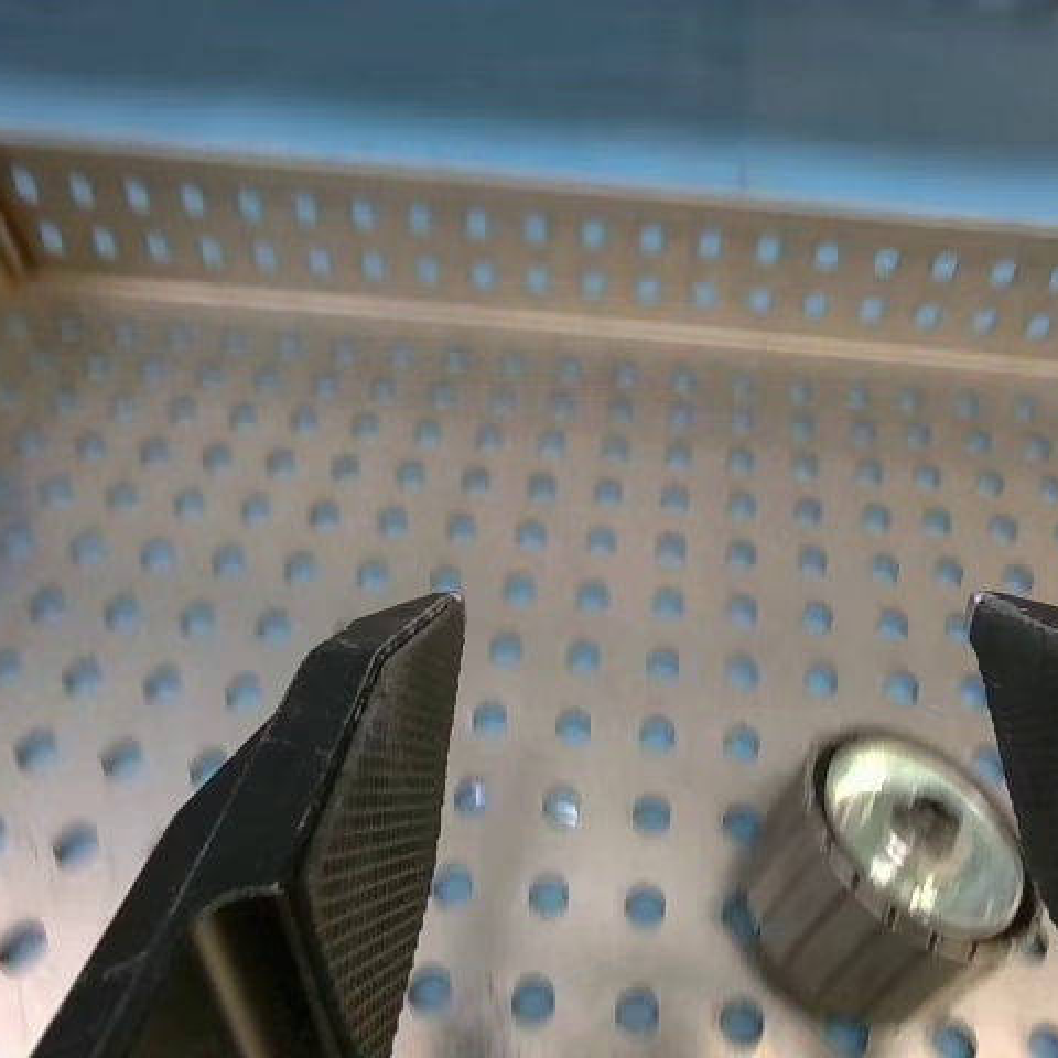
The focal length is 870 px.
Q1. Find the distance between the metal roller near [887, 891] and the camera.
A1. ~4.5 in

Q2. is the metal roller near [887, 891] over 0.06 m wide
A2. nope

